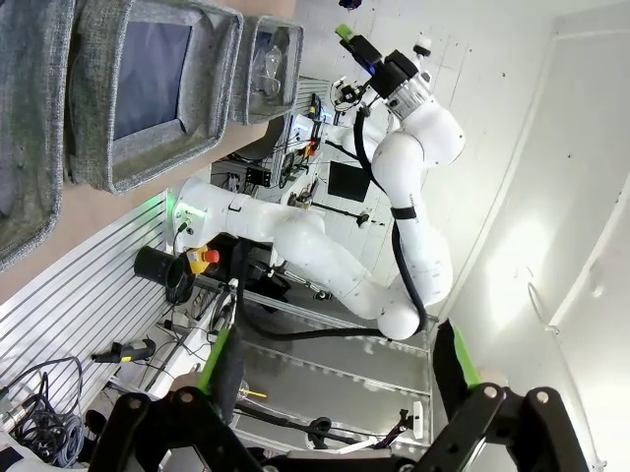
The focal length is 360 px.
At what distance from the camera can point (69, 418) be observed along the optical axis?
1.832ft

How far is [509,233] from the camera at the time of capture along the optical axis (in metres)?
3.00

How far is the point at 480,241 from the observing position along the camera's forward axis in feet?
11.90

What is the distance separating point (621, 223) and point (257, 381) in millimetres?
2861

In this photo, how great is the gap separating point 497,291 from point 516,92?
1.90m

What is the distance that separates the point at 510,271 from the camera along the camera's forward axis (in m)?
2.78

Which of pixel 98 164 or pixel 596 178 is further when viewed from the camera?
pixel 596 178

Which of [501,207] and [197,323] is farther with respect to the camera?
[501,207]

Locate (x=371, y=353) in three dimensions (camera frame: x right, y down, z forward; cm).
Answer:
(52.6, 112.0, 343.6)

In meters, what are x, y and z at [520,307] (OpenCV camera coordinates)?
(1.552, 0.506, 2.428)

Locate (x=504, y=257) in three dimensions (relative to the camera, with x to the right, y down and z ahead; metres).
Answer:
(1.700, 0.141, 2.976)

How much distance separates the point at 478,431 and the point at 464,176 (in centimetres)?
364.1

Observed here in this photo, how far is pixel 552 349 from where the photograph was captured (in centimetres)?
183.0

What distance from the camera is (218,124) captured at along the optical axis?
0.55 m

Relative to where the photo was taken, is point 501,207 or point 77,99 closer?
point 77,99

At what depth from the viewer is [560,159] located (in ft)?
7.47

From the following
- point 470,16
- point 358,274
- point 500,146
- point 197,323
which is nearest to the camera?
point 358,274

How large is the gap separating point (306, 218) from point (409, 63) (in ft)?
1.46

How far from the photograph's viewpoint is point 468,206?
3.49 m

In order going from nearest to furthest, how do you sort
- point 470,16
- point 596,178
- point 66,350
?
point 66,350 → point 596,178 → point 470,16

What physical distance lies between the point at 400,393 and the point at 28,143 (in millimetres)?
3299

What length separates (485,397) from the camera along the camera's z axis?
0.09 metres

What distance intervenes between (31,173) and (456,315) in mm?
4140
